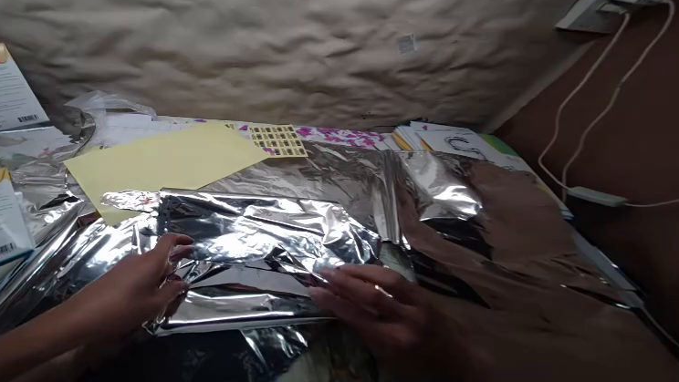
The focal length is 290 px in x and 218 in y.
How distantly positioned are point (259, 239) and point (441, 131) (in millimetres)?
523

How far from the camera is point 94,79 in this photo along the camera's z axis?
1.348 ft

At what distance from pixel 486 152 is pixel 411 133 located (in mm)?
145

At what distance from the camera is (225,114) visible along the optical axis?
0.572m

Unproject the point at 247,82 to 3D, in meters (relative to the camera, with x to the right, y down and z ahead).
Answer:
(-0.172, -0.283, 0.510)

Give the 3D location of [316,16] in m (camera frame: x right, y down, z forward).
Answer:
(-0.027, -0.378, 0.419)

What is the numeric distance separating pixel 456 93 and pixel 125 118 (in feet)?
2.368

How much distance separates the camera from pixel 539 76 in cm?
67.5

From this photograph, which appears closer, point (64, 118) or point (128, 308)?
point (128, 308)

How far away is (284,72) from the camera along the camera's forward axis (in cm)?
50.4

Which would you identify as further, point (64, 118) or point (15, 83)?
point (64, 118)

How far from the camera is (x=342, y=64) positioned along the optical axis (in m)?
0.522

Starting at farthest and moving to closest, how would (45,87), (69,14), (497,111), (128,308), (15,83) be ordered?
(497,111) > (45,87) > (15,83) > (69,14) > (128,308)

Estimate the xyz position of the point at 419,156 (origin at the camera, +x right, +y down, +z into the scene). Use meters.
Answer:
(0.156, -0.097, 0.658)

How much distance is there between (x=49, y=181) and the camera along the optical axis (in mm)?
348

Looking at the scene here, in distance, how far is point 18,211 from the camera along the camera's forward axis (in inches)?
11.82

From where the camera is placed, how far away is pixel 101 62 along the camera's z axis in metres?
0.386

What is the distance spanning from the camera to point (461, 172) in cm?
63.7

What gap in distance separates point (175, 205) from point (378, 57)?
49.7 centimetres

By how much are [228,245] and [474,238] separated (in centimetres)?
38.8

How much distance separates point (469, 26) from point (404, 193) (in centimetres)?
39.8

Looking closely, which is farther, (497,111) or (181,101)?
(497,111)

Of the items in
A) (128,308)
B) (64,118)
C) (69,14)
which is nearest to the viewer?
(128,308)
